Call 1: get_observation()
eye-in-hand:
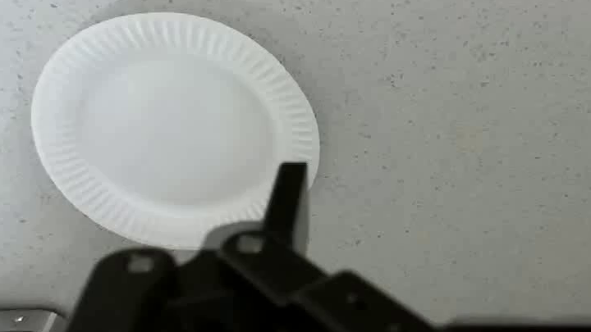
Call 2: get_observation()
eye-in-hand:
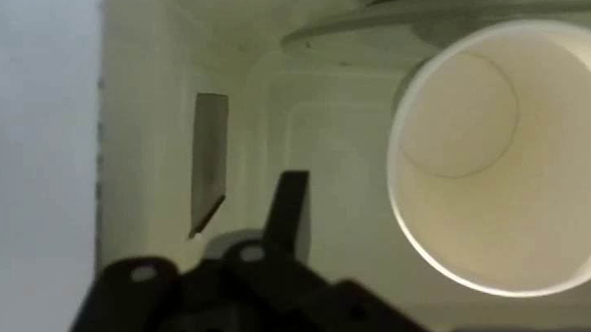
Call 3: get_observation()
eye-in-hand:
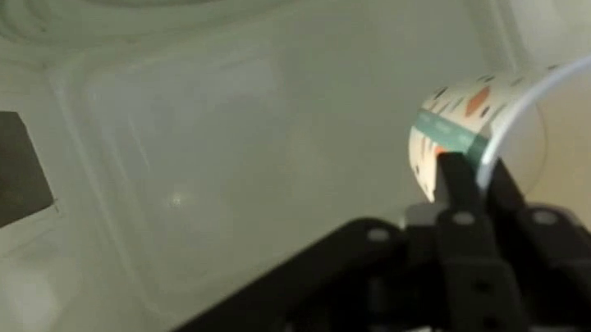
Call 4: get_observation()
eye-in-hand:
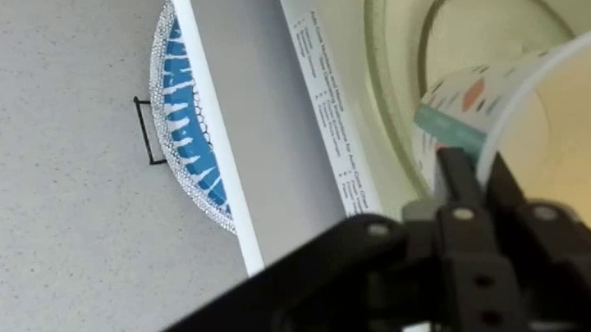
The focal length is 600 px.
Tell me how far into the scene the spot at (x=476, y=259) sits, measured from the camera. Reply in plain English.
It's about 10.3 centimeters away.
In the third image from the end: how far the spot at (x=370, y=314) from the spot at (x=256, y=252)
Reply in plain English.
Best guess: 3.2 centimeters.
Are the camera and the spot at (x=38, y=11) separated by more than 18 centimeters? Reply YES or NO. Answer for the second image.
NO
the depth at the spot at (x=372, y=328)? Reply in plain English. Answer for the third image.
Its depth is about 12.5 centimeters.
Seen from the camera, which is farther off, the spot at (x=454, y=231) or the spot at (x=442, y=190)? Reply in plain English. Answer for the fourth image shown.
The spot at (x=442, y=190) is more distant.
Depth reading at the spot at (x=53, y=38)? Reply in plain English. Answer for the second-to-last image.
Looks like 31.8 centimeters.
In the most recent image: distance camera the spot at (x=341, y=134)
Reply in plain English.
Maybe 31.2 centimeters.
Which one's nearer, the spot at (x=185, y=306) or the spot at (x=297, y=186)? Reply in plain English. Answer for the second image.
The nearer one is the spot at (x=185, y=306).
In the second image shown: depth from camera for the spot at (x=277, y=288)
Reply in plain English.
Estimated at 10.3 centimeters.
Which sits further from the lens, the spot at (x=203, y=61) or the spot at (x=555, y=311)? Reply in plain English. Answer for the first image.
The spot at (x=555, y=311), by depth.
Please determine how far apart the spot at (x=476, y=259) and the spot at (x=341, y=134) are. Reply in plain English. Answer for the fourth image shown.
My estimate is 21.2 centimeters.
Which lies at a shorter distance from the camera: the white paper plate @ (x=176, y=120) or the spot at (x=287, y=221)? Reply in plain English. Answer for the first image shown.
The spot at (x=287, y=221), I think.
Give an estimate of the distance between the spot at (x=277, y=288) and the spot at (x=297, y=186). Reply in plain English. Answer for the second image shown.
approx 4.3 centimeters
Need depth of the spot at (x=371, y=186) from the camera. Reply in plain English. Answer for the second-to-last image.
The depth is 45.9 centimeters.
